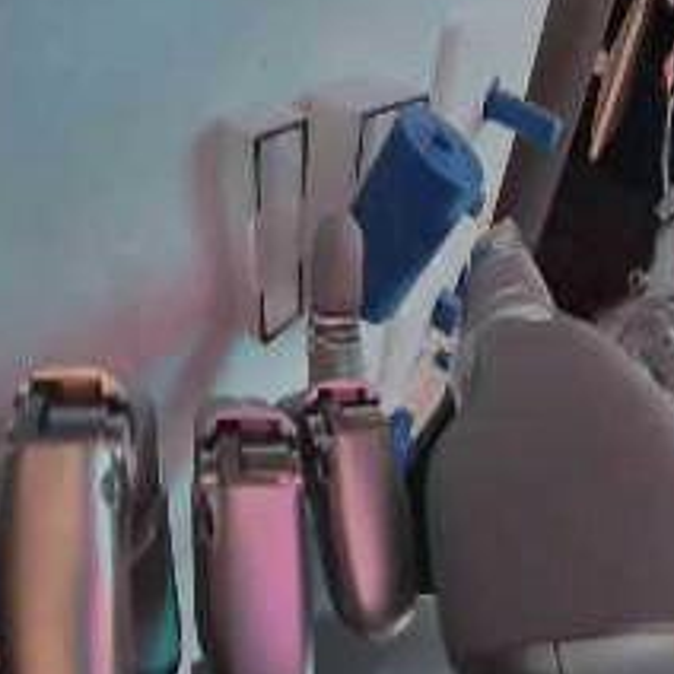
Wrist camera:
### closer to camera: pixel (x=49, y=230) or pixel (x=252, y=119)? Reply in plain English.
The nearer one is pixel (x=49, y=230).

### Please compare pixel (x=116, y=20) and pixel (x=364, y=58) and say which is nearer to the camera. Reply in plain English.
The nearer one is pixel (x=116, y=20).

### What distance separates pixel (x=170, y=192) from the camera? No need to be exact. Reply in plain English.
The depth is 4 inches.

